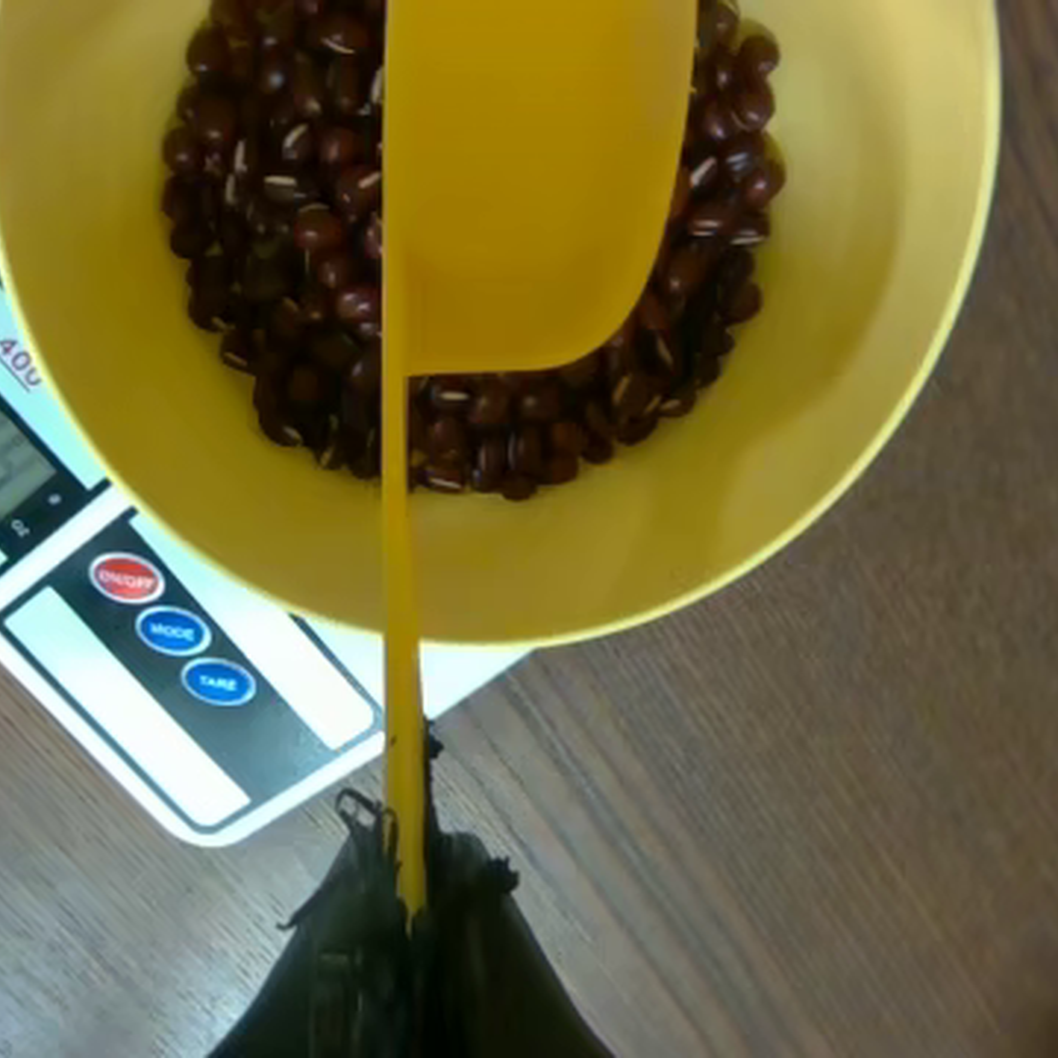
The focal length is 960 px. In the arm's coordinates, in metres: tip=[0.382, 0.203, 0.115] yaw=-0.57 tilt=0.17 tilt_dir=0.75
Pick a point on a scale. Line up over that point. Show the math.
Scale: pixel (216, 692)
Spot straight below the gripper: (406, 540)
Error right in the picture ≈ -0.041 m
Error up in the picture ≈ -0.029 m
Picture right, in the arm's axes = (cos(yaw), sin(yaw)) = (cos(-0.57), sin(-0.57)) = (0.842, -0.540)
Picture up, in the arm's axes = (-sin(yaw), cos(yaw)) = (0.540, 0.842)
Move = error right × picture right + error up × picture up = -0.041 × (0.842, -0.540) + (-0.029) × (0.540, 0.842) = (-0.050, -0.002) m
Goal = tip + move = (0.382, 0.203) + (-0.050, -0.002) = (0.332, 0.201) m
Length of the move = √((-0.050)² + (-0.002)²) = 0.050 m
Already lined up (within 0.02 m)? 0.050 ≥ 0.02, so no
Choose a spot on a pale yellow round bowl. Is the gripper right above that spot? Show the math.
Pale yellow round bowl: pixel (562, 568)
Spot straight below the gripper: (406, 540)
Error right in the picture ≈ 0.022 m
Error up in the picture ≈ 0.015 m (measured in the arm's xy plane; from this camera angle, the point appears below the landing spot)
Picture right, in the arm's axes = (cos(yaw), sin(yaw)) = (cos(-0.57), sin(-0.57)) = (0.842, -0.540)
Picture up, in the arm's axes = (-sin(yaw), cos(yaw)) = (0.540, 0.842)
Move = error right × picture right + error up × picture up = 0.022 × (0.842, -0.540) + 0.015 × (0.540, 0.842) = (0.027, 0.001) m
Goal = tip + move = (0.382, 0.203) + (0.027, 0.001) = (0.409, 0.204) m
Length of the move = √(0.027² + 0.001²) = 0.027 m
Lined up (within 0.02 m)? 0.027 ≥ 0.02, so no
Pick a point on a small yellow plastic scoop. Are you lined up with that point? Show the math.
Small yellow plastic scoop: pixel (536, 107)
Spot straight below the gripper: (406, 540)
Error right in the picture ≈ 0.018 m
Error up in the picture ≈ 0.080 m
Picture right, in the arm's axes = (cos(yaw), sin(yaw)) = (cos(-0.57), sin(-0.57)) = (0.842, -0.540)
Picture up, in the arm's axes = (-sin(yaw), cos(yaw)) = (0.540, 0.842)
Move = error right × picture right + error up × picture up = 0.018 × (0.842, -0.540) + 0.080 × (0.540, 0.842) = (0.058, 0.058) m
Goal = tip + move = (0.382, 0.203) + (0.058, 0.058) = (0.440, 0.261) m
Length of the move = √(0.058² + 0.058²) = 0.082 m
Lined up (within 0.02 m)? 0.082 ≥ 0.02, so no
